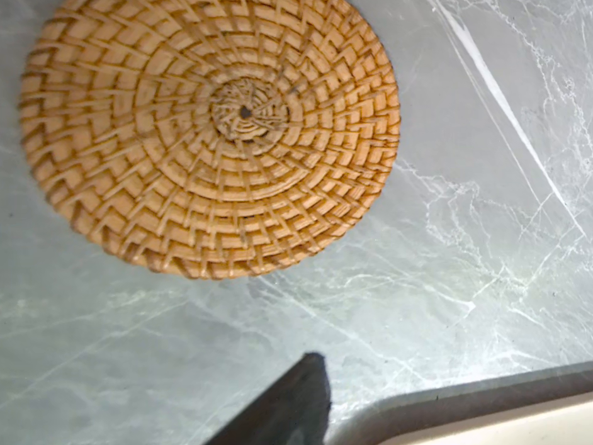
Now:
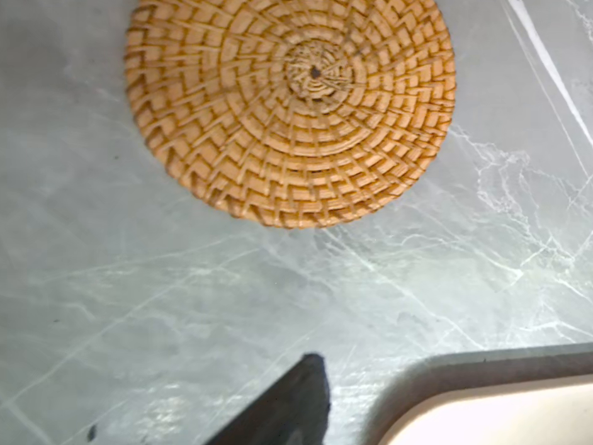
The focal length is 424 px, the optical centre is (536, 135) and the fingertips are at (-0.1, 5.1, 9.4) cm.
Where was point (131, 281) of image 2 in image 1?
[31, 351]
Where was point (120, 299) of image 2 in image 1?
[18, 372]
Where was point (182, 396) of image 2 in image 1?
out of view
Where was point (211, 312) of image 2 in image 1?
[128, 376]
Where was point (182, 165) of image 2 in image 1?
[91, 219]
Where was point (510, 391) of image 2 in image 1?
[465, 426]
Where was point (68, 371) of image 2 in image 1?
out of view
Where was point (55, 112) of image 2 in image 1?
out of view
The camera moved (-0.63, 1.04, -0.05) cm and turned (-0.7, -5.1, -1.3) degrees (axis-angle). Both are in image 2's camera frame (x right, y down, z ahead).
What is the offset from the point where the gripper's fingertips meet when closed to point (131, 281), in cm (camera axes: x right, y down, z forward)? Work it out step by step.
Match in image 1: (31, 351)
Lens distortion: small, but non-square pixels can throw off triangulation
Estimated depth ≈ 14.5 cm
Right of the camera ≈ -13.8 cm
Down from the camera ≈ 4.7 cm
From the fingertips = (right, down, depth) - fingertips = (-13.8, 4.7, 14.5) - (-0.1, 5.1, 9.4) = (-13.7, -0.4, 5.1) cm
Would closing now pinch that exact spot? no
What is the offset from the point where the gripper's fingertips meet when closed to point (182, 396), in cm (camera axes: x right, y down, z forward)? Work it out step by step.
Match in image 1: out of view, so can't triangulate
Estimated depth ≈ 15.4 cm
Right of the camera ≈ -12.8 cm
Down from the camera ≈ 8.9 cm
From the fingertips = (right, down, depth) - fingertips = (-12.8, 8.9, 15.4) - (-0.1, 5.1, 9.4) = (-12.7, 3.8, 6.0) cm
Would closing now pinch that exact spot? no
